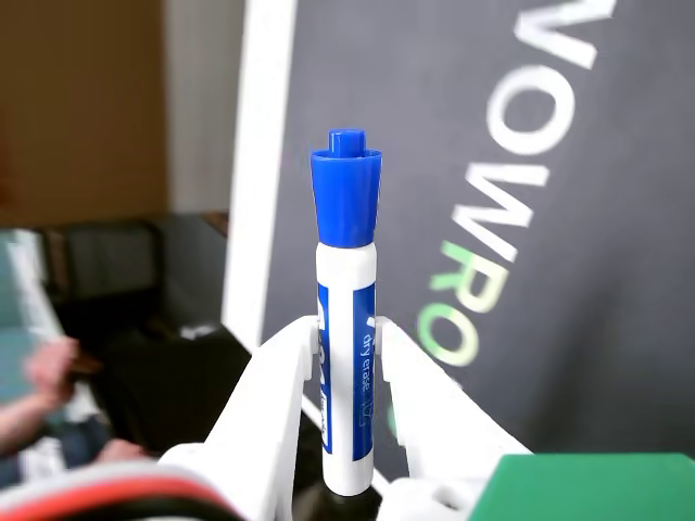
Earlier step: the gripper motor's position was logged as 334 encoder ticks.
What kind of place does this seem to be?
It looks like an indoor room with a large dark sign or banner in the background.

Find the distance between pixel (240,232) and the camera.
Around 41.4 centimetres.

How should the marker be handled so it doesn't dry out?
Keep the cap firmly on.

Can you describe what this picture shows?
A white gripper holds a blue and white dry erase marker upright in front of a dark panel with large lettering, with a person's arm blurred at the left.

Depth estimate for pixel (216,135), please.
Around 59.2 centimetres.

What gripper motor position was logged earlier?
The logged position was 334 encoder ticks.

